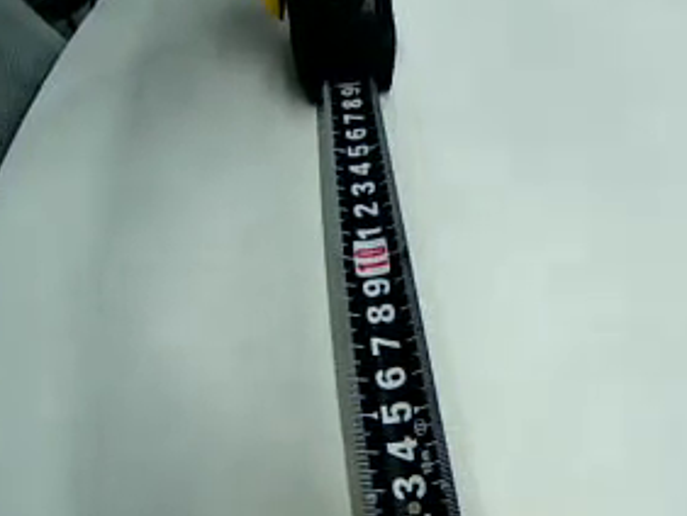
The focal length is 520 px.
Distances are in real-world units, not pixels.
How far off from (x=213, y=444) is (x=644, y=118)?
8.54 inches

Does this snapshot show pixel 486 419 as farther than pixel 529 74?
No

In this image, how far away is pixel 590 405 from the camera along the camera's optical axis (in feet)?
0.434

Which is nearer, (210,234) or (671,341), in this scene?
(671,341)

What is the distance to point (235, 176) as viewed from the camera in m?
0.207

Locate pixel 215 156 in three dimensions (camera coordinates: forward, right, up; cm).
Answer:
(21.6, -5.5, 4.4)

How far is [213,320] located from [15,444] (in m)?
0.091

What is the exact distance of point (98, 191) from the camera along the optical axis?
8.66 inches

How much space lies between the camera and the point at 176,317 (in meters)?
0.172

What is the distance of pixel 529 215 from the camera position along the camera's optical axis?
0.174m

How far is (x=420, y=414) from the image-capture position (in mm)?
128

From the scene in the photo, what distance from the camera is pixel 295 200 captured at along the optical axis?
194 mm

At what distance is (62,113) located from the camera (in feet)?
0.889

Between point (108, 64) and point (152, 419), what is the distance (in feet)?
0.804

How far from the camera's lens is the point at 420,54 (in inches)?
9.47

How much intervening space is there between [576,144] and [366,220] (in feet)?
0.316

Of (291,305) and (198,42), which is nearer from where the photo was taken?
(291,305)

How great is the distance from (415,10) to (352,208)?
163 mm

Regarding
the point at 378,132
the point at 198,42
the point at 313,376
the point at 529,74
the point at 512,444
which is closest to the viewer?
the point at 512,444

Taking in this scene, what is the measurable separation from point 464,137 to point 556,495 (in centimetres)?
13.9

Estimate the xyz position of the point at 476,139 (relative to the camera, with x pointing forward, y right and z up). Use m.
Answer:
(0.199, 0.052, 0.048)

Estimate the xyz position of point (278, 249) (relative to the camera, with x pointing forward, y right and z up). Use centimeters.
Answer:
(18.2, -2.3, 0.3)

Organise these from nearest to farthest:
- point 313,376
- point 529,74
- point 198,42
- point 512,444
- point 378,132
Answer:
point 512,444, point 313,376, point 378,132, point 529,74, point 198,42
